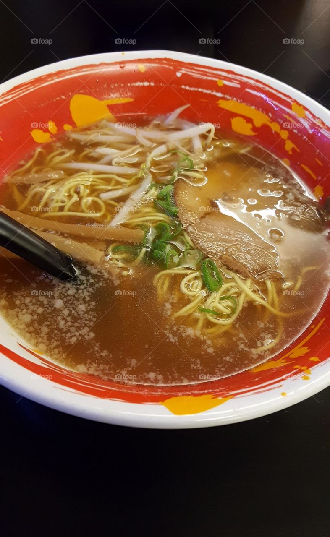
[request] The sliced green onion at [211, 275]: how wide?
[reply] 10mm.
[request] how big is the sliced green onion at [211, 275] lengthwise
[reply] 19mm.
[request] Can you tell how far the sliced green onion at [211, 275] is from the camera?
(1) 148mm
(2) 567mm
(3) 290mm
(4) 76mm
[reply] 3
